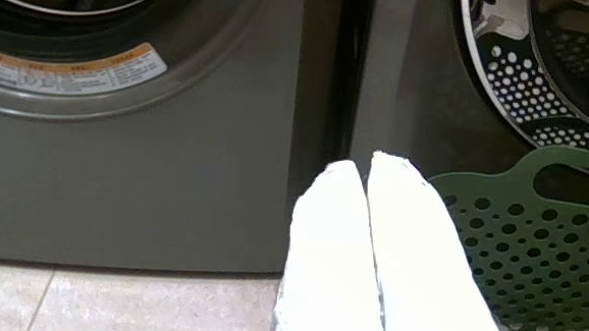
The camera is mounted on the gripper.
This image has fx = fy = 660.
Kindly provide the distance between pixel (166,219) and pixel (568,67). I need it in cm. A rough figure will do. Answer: 55 centimeters
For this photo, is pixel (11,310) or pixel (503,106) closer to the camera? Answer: Pixel (503,106)
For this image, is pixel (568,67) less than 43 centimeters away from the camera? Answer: No
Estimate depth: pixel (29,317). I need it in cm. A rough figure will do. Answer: 94 centimeters
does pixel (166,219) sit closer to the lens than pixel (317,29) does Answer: No
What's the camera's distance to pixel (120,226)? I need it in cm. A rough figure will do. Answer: 94 centimeters
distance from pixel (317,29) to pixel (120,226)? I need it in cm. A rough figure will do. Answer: 40 centimeters
